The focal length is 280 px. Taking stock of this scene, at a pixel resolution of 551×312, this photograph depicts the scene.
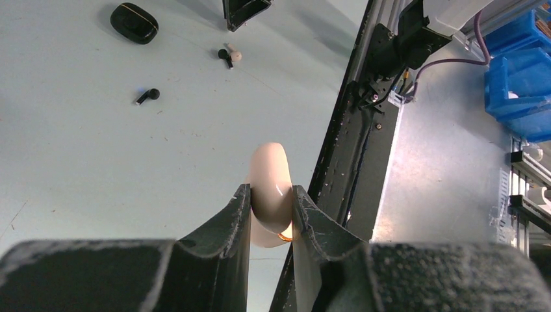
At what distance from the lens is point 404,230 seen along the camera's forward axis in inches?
19.93

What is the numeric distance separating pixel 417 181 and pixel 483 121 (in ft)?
1.04

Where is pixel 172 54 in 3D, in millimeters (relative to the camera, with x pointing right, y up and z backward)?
(-149, 144, -394)

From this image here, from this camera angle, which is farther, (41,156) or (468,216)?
(468,216)

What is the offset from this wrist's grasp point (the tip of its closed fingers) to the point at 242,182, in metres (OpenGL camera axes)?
(-0.048, -0.018, -0.249)

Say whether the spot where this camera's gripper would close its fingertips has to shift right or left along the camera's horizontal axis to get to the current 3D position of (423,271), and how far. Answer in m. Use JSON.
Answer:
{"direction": "right", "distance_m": 0.018}

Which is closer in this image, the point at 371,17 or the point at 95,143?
the point at 95,143

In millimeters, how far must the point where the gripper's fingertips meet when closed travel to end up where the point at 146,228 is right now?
251

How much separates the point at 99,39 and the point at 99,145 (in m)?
0.14

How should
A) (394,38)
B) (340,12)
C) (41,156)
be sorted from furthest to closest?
1. (340,12)
2. (394,38)
3. (41,156)

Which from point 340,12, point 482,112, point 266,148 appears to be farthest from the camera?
point 482,112

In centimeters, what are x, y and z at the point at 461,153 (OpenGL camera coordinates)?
(41.7, 0.6, -62.9)

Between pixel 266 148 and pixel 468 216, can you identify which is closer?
pixel 266 148

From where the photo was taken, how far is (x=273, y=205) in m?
0.13

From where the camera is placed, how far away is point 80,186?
31.5 cm

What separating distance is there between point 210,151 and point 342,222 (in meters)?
0.24

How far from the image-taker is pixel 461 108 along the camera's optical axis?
0.67 meters

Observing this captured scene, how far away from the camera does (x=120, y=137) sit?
34.3 cm

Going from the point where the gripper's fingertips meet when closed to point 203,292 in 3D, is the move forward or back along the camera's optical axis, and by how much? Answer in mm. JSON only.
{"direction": "back", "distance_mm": 96}

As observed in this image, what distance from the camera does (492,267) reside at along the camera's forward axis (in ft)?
0.10

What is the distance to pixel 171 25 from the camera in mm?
403

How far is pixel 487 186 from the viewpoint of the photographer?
645 mm

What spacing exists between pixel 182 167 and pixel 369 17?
50.3 cm

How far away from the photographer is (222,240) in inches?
3.07

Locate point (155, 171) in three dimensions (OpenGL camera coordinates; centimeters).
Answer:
(-15.4, -1.9, -35.2)

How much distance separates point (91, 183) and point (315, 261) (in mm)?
335

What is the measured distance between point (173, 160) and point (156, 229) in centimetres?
8.8
